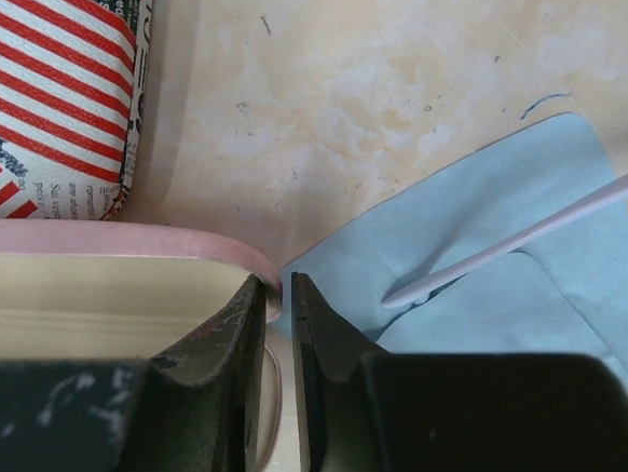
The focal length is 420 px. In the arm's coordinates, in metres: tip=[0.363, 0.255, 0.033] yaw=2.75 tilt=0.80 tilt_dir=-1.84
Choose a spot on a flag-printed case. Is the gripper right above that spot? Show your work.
Flag-printed case: pixel (48, 37)
Where the gripper would land: (280, 281)
Error right in the picture ≈ -0.071 m
Error up in the picture ≈ 0.078 m
Picture right, in the arm's axes = (cos(yaw), sin(yaw)) = (cos(2.75), sin(2.75)) = (-0.924, 0.382)
Picture up, in the arm's axes = (-sin(yaw), cos(yaw)) = (-0.382, -0.924)
Move = error right · picture right + error up · picture up = -0.071 · (-0.924, 0.382) + 0.078 · (-0.382, -0.924) = (0.036, -0.099) m
New position = tip + move = (0.363, 0.255) + (0.036, -0.099) = (0.399, 0.156) m
Length of the move = √(0.036² + (-0.099)²) = 0.105 m
Lined up (within 0.02 m)? 0.105 ≥ 0.02, so no
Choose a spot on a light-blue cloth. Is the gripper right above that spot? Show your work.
Light-blue cloth: pixel (561, 295)
Where the gripper would land: (280, 281)
Error right in the picture ≈ 0.103 m
Error up in the picture ≈ -0.005 m
Picture right, in the arm's axes = (cos(yaw), sin(yaw)) = (cos(2.75), sin(2.75)) = (-0.924, 0.382)
Picture up, in the arm's axes = (-sin(yaw), cos(yaw)) = (-0.382, -0.924)
Move = error right · picture right + error up · picture up = 0.103 · (-0.924, 0.382) + (-0.005) · (-0.382, -0.924) = (-0.093, 0.044) m
New position = tip + move = (0.363, 0.255) + (-0.093, 0.044) = (0.270, 0.299) m
Length of the move = √((-0.093)² + 0.044²) = 0.103 m
Lined up (within 0.02 m)? 0.103 ≥ 0.02, so no
